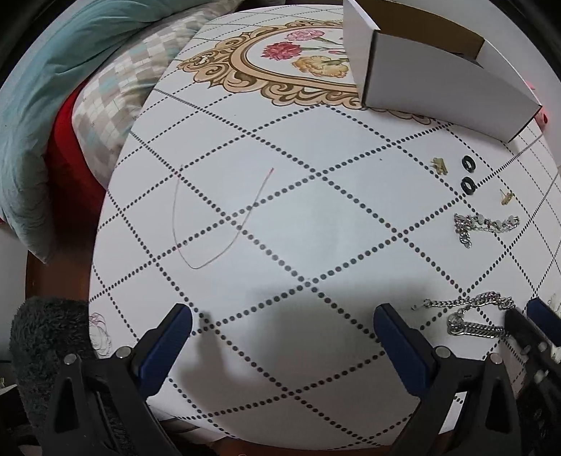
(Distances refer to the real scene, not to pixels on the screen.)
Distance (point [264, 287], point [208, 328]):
1.8 inches
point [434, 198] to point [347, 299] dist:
3.6 inches
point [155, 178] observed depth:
6.2 inches
